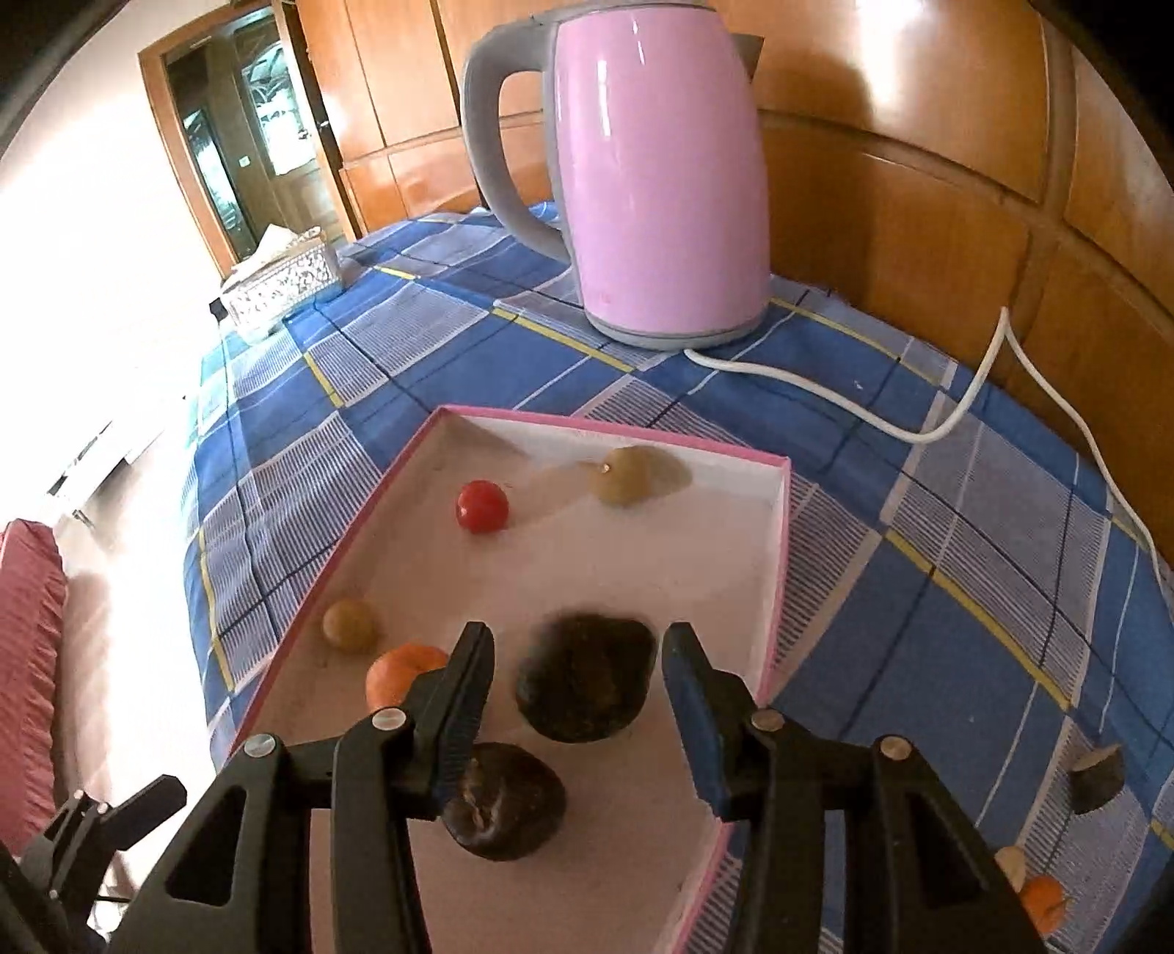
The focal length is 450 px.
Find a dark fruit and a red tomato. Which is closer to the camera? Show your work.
Dark fruit: at (507, 806), depth ≈ 12.2 cm
Red tomato: at (483, 505), depth ≈ 20.7 cm
Depths: 12.2 < 20.7
Closer: dark fruit
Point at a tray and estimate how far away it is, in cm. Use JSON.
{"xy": [629, 866], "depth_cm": 12.3}
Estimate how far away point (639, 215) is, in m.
0.225
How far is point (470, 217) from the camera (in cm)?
61.0
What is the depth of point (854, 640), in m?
0.163
